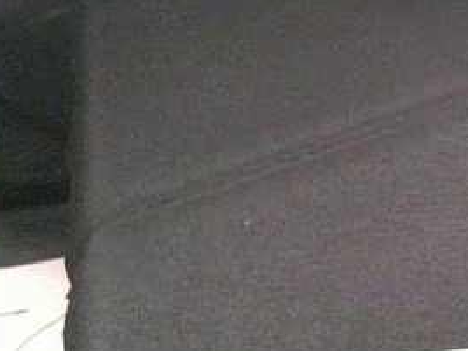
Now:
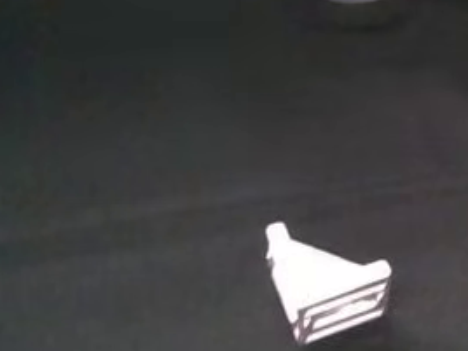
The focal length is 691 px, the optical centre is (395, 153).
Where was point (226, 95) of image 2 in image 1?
out of view
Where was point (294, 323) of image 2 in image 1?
out of view
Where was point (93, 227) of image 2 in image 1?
[267, 154]
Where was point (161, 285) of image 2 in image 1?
[359, 200]
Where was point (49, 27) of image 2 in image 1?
out of view
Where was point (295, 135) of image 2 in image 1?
[460, 22]
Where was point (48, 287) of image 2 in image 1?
[236, 221]
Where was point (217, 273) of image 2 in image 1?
[418, 177]
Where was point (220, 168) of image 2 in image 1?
[388, 70]
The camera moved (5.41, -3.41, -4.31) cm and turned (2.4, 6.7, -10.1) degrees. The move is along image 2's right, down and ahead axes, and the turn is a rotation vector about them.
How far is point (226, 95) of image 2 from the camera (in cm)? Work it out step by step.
Match in image 1: out of view, so can't triangulate
Estimated depth ≈ 37.8 cm
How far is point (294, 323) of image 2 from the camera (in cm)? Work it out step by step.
Match in image 1: out of view, so can't triangulate
Estimated depth ≈ 28.0 cm
